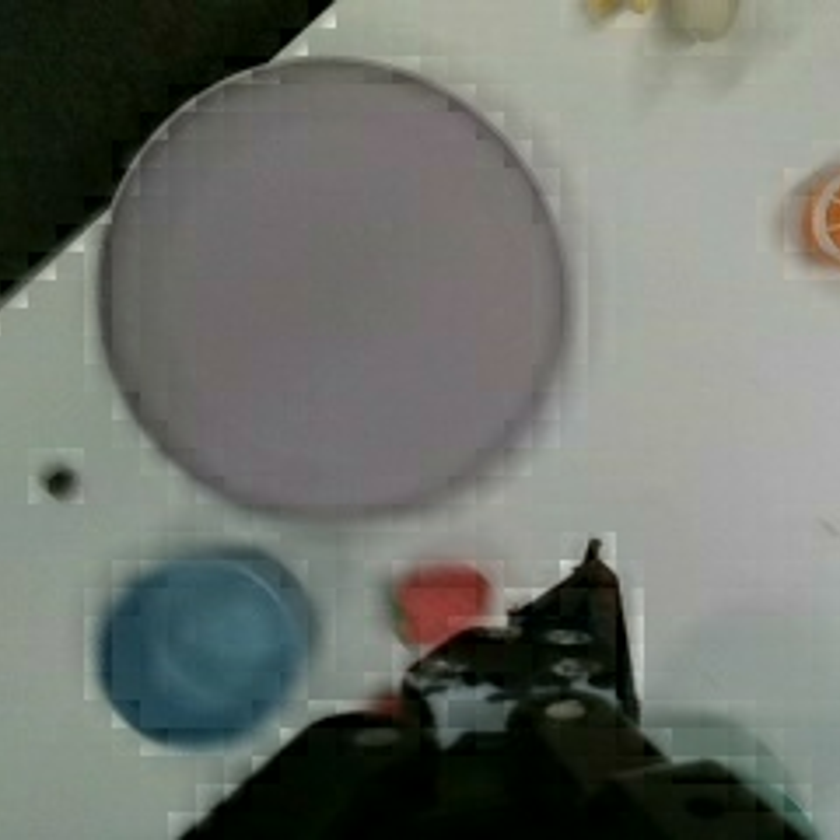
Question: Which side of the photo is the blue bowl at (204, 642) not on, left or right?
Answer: Right

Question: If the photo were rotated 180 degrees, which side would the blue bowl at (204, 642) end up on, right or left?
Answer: Right

